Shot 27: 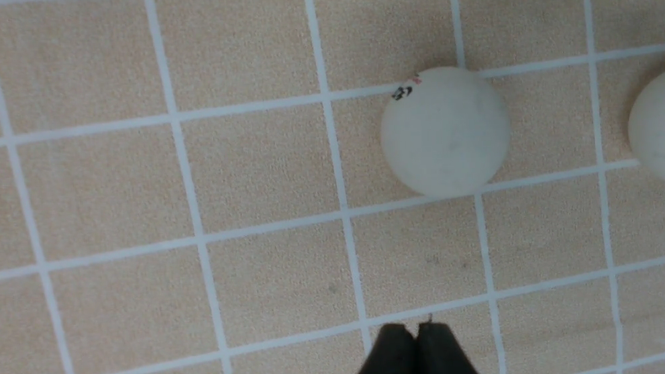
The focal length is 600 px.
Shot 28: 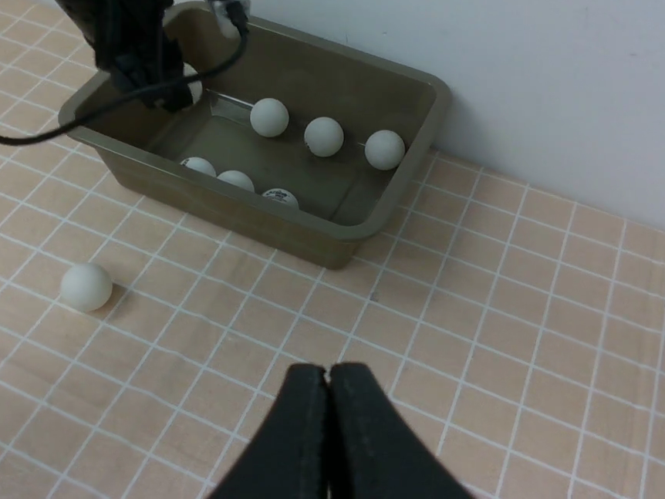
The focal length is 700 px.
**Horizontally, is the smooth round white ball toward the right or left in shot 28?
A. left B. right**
A

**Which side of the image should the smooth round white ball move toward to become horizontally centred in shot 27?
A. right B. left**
B

